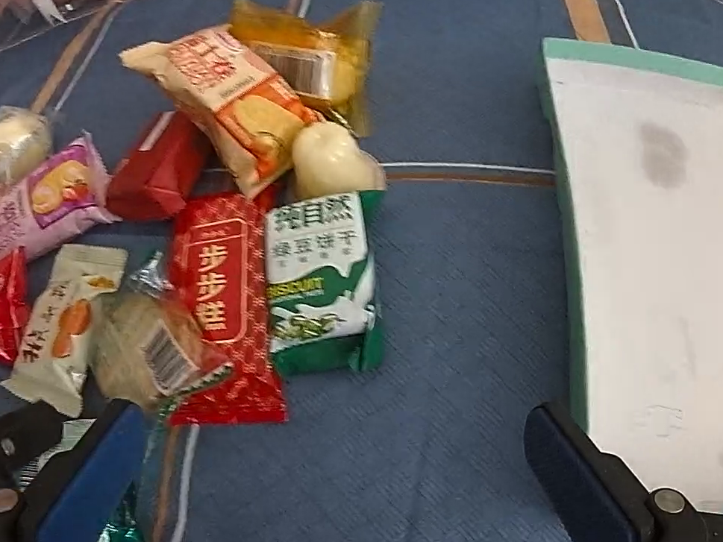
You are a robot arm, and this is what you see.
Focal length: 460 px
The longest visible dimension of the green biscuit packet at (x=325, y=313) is 7.0 centimetres.
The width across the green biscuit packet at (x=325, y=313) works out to 4.1 centimetres.
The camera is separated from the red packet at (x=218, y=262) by 20.1 centimetres.
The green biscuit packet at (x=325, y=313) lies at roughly 16.4 centimetres from the camera.
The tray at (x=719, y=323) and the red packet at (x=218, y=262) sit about 23.2 centimetres from each other.
